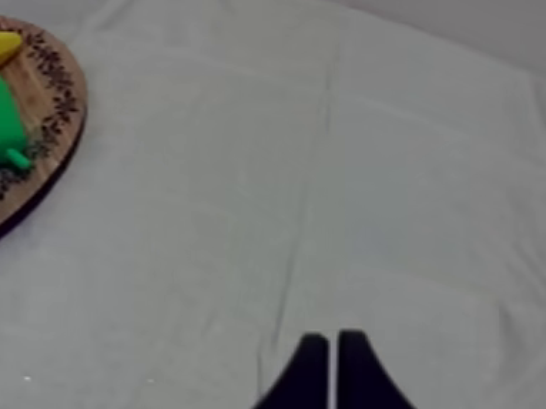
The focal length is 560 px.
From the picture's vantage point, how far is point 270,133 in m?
0.420

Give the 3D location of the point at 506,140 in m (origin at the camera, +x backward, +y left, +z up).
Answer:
(-0.475, -0.213, 0.061)

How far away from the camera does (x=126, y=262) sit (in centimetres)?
31.8

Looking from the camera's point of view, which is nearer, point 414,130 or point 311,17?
point 414,130

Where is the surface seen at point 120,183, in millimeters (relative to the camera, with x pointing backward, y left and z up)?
(-362, 102, 15)

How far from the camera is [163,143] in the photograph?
0.393m

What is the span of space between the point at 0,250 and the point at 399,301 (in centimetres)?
24.5

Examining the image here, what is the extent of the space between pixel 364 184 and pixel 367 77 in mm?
152

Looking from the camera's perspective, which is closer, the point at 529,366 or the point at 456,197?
the point at 529,366

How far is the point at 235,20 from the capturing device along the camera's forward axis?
537 mm

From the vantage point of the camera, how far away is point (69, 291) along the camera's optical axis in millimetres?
297

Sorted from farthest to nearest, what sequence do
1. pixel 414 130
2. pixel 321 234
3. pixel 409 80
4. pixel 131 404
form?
1. pixel 409 80
2. pixel 414 130
3. pixel 321 234
4. pixel 131 404

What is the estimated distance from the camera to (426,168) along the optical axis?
0.422m

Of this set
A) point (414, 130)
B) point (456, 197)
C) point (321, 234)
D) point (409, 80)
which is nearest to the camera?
point (321, 234)

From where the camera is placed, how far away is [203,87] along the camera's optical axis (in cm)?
45.0

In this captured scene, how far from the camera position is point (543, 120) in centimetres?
51.4

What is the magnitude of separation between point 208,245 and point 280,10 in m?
0.331

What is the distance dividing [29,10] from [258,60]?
24.6 cm

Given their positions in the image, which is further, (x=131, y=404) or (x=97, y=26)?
(x=97, y=26)

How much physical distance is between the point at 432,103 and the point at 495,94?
0.089m

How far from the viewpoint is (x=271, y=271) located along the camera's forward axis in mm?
328

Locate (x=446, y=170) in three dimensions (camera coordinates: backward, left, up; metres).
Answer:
(-0.424, -0.137, 0.028)

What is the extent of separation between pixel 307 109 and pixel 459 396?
0.861ft
